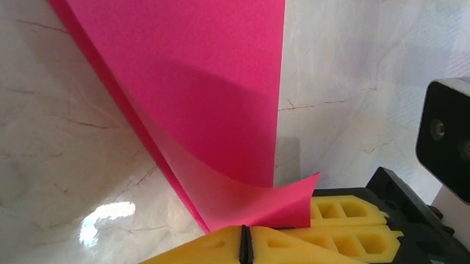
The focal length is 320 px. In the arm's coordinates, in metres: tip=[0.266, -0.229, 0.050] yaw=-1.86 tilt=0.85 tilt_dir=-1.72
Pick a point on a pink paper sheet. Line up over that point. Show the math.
Pink paper sheet: at (191, 62)
Where the gripper would land: (176, 200)
Error right in the picture ≈ 0.007 m
Error up in the picture ≈ 0.048 m
Picture right, in the arm's axes = (cos(yaw), sin(yaw)) = (cos(-1.86), sin(-1.86)) = (-0.285, -0.958)
Picture up, in the arm's axes = (-sin(yaw), cos(yaw)) = (0.958, -0.285)
Move = error right × picture right + error up × picture up = 0.007 × (-0.285, -0.958) + 0.048 × (0.958, -0.285) = (0.044, -0.020) m
Goal = tip + move = (0.266, -0.229) + (0.044, -0.020) = (0.310, -0.249) m
Length of the move = √(0.044² + (-0.020)²) = 0.048 m
Lined up already (within 0.02 m)? 0.048 ≥ 0.02, so no
